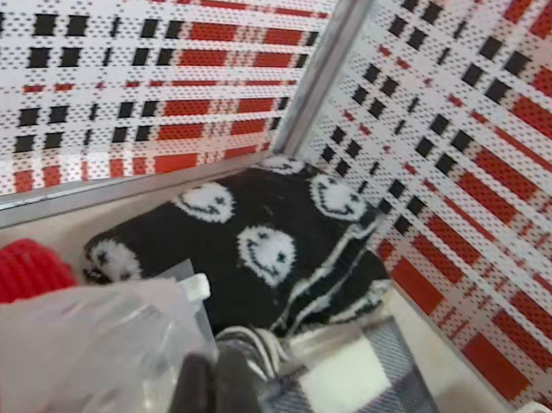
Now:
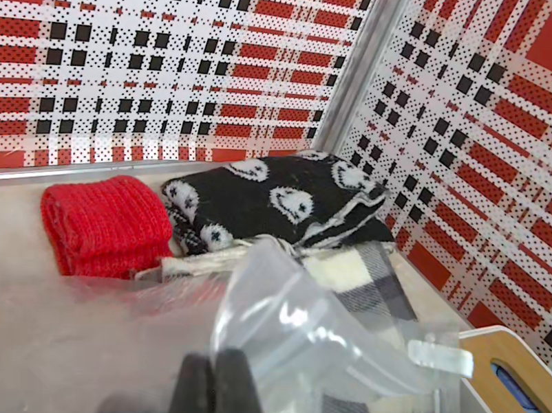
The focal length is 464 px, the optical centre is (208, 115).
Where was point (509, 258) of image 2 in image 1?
[520, 288]
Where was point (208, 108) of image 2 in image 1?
[148, 107]
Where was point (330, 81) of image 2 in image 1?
[300, 62]
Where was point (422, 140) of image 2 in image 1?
[413, 139]
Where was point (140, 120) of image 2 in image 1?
[53, 133]
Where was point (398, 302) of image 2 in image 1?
out of view
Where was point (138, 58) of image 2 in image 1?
[42, 53]
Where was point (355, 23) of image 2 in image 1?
out of view
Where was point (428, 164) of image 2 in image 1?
[420, 168]
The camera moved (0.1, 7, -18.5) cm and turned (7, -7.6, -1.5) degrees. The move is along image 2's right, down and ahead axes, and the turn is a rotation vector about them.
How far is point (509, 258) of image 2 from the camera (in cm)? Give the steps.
Same point in image 1: (520, 288)
Lens distortion: small, but non-square pixels can throw off triangulation
Depth ≈ 63.3 cm
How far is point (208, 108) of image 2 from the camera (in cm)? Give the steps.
Same point in image 1: (148, 107)
Lens distortion: small
With the camera's turn undone = (148, 107) rotated by (-7, 7.6, 1.5) degrees = (209, 163)
Shift in y = 163 - 108 = 55 px
Pixels from centre = 163 - 115 = 48 px
Depth = (focal length × move down - pixels from centre × move ahead) / shift = (464 × 7 - 48 × (-18.5)) / 55 = (3248 - (-888)) / 55 = 4136 / 55 = 75.2 cm
